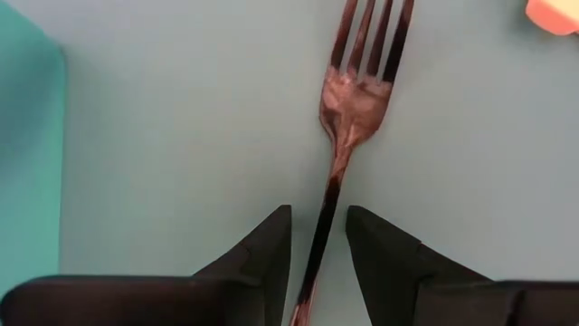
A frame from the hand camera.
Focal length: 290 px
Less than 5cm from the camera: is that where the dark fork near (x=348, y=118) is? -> nope
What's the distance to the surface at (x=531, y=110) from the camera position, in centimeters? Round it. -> Looks like 10cm.
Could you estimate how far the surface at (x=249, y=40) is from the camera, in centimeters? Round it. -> Approximately 11cm.
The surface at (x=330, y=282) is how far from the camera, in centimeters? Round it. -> Depth: 10cm.
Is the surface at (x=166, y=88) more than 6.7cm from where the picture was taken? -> yep
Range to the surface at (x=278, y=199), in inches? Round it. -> It's roughly 4in from the lens.
